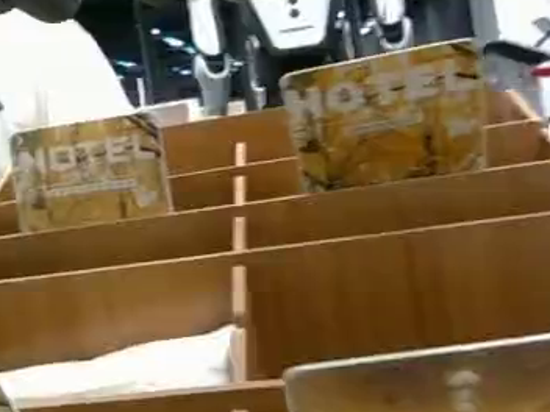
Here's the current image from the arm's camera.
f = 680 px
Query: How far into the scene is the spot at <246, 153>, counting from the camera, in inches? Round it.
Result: roughly 10 inches
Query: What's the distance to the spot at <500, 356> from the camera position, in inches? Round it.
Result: roughly 4 inches
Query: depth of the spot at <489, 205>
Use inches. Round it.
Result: roughly 8 inches
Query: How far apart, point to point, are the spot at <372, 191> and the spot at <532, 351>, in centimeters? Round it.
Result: roughly 11 centimeters
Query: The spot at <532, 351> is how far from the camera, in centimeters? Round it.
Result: roughly 10 centimeters
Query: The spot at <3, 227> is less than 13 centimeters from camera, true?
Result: no
